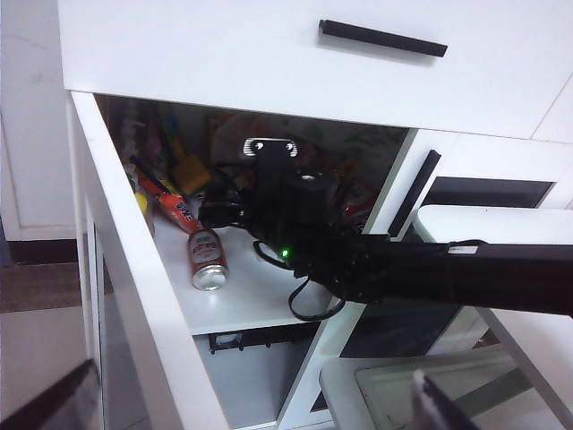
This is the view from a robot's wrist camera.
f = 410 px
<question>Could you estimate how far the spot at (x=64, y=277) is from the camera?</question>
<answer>130.6 centimeters</answer>
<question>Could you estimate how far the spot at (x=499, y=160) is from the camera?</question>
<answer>60.3 centimeters</answer>
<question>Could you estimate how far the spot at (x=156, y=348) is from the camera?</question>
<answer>19.2 centimeters</answer>
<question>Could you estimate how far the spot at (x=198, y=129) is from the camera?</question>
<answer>100.1 centimeters</answer>
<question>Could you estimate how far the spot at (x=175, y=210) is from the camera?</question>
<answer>75.5 centimeters</answer>
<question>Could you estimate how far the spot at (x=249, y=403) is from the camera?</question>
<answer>102.3 centimeters</answer>
